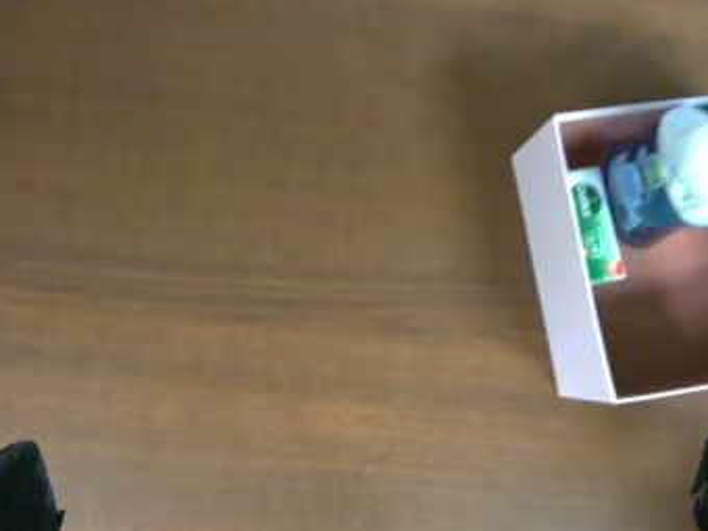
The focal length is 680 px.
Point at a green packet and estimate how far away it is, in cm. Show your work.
Location: (602, 257)
Edge pixels: (581, 168), (609, 282)
Size in the image = √((609 - 581)² + (282 - 168)²) = 117 px
Actual size ≈ 8.8 cm
Depth = focal length · actual size / size in the image = 680 · 8.8 / 117 = 51.1 cm
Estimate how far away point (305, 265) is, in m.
0.508
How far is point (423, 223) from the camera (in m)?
0.524
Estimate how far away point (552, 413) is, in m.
0.507
